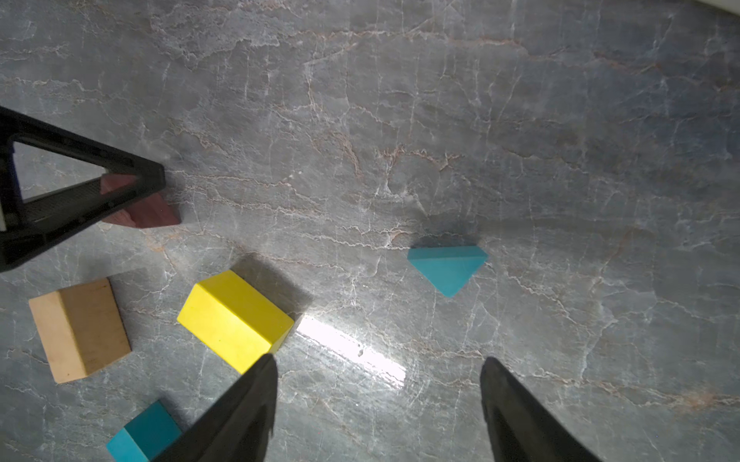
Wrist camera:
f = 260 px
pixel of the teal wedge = (448, 265)
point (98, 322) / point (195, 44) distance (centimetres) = 20.2
